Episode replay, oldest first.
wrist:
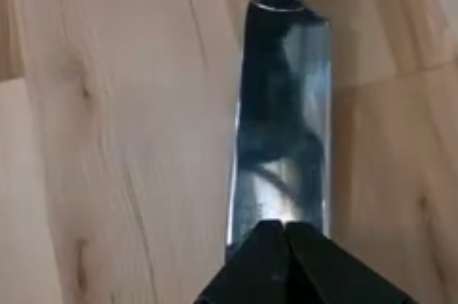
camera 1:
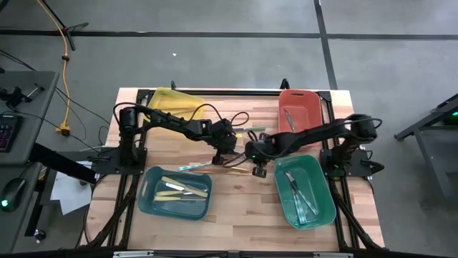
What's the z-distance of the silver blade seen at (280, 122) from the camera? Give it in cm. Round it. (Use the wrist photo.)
approximately 11 cm
